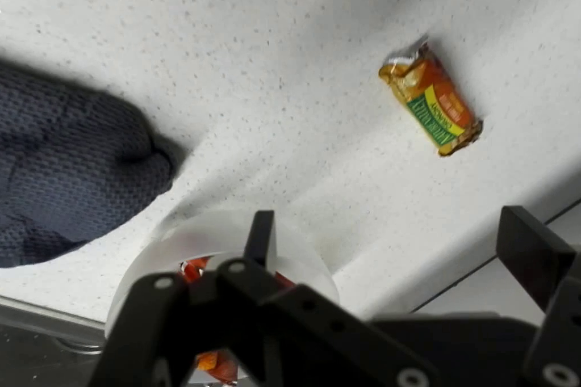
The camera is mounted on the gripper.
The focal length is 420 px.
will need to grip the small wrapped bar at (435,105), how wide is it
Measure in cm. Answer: 4.0
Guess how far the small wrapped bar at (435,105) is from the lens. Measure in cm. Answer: 32.1
